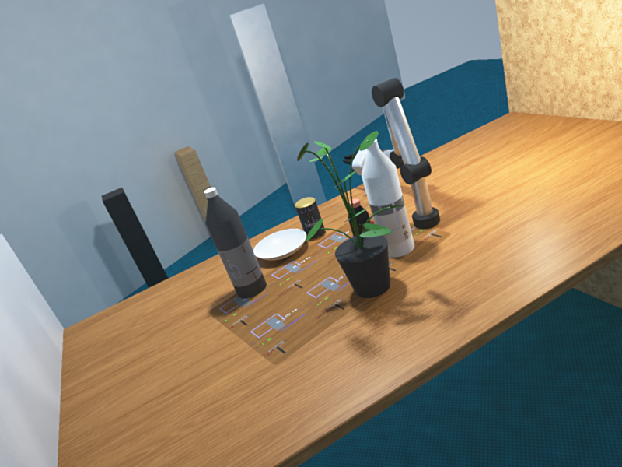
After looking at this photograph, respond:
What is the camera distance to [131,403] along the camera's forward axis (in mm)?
1085

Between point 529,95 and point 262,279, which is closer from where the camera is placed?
point 262,279

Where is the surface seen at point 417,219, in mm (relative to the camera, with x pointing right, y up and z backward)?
(299, 38, -1370)

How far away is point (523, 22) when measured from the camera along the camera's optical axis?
1779 millimetres

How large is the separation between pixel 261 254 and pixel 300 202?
0.657 ft

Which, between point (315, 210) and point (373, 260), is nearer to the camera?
point (373, 260)

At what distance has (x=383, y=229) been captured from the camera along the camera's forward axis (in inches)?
41.19

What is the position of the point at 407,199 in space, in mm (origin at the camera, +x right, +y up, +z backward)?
(314, 110, -1580)

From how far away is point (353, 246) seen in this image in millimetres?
1168

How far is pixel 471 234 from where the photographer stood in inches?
50.25

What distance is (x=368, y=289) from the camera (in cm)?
114.8

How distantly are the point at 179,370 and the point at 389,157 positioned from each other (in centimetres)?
88.3

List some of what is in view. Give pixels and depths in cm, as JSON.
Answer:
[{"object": "can", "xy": [309, 216], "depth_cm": 148.7}, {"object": "bottle", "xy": [233, 246], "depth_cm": 126.6}, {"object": "bowl", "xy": [280, 244], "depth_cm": 155.8}]

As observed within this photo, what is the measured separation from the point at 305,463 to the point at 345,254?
1010 millimetres

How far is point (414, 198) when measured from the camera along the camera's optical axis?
135.9 centimetres

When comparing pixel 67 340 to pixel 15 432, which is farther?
pixel 67 340

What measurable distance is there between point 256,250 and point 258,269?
19.6 cm

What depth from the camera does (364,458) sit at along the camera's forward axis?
5.625ft
